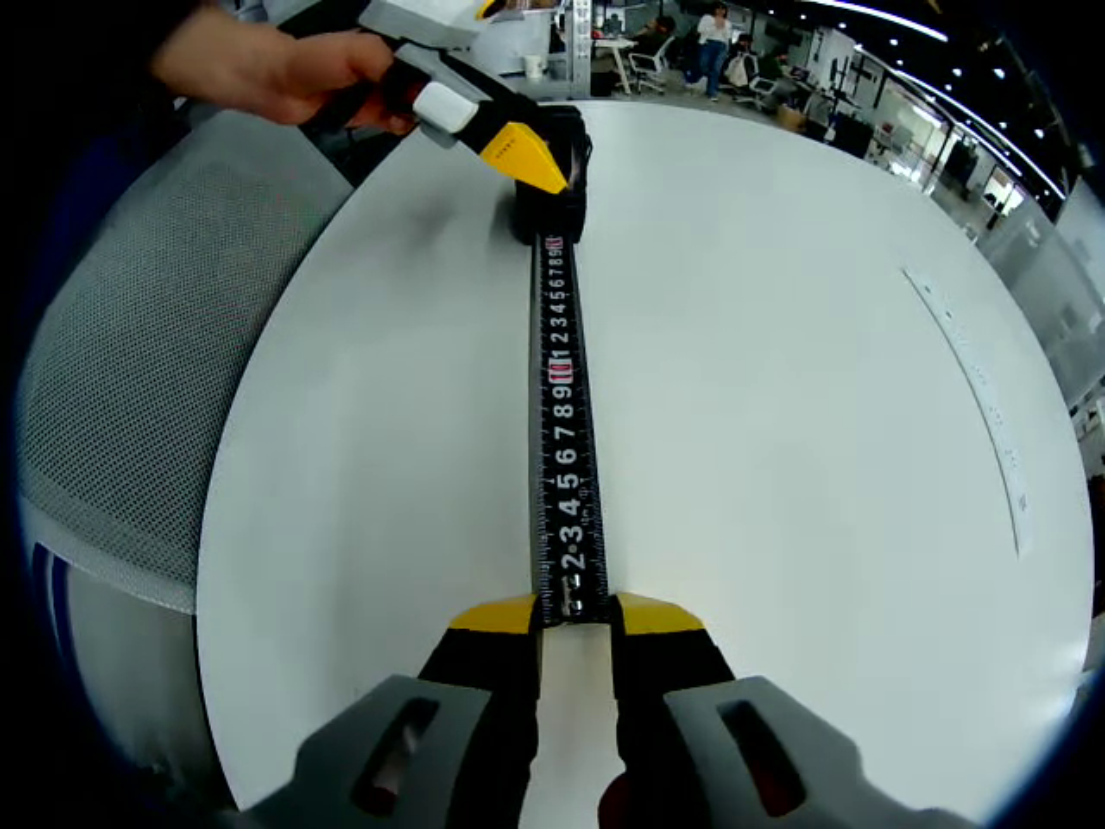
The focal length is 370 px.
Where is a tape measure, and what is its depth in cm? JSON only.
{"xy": [570, 551], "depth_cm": 11.9}
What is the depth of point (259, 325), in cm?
22.4
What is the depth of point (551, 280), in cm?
18.6
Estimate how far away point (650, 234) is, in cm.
22.5
